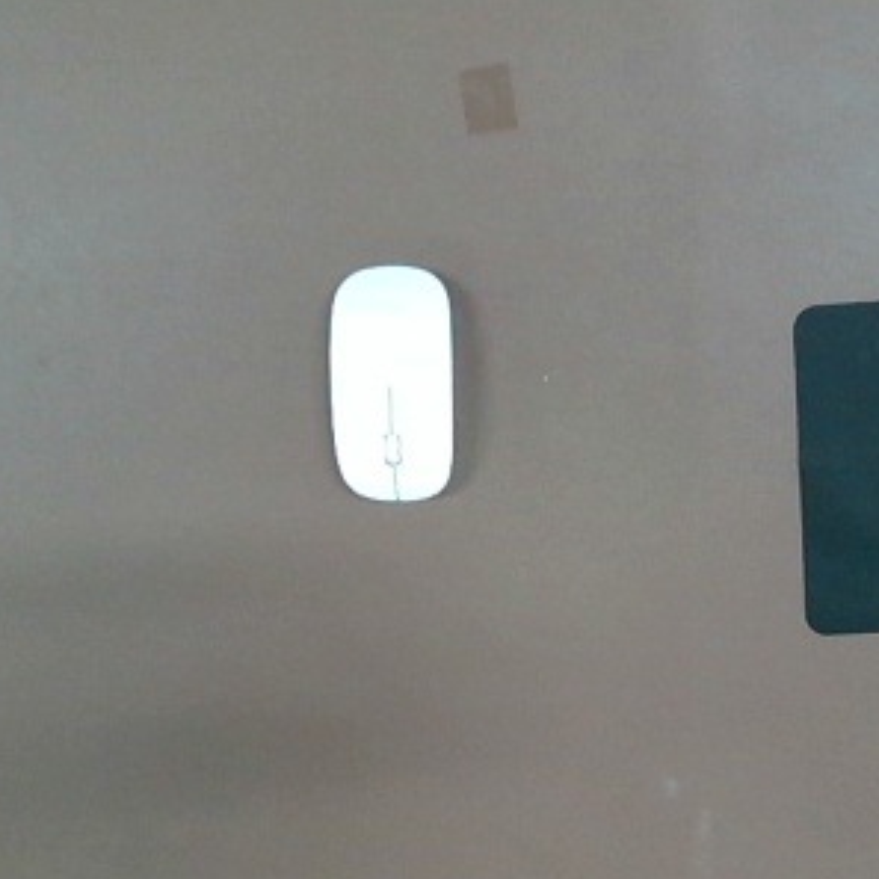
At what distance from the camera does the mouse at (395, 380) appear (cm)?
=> 54.5cm
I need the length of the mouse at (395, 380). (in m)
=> 0.111m
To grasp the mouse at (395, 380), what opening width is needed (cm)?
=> 5.8cm
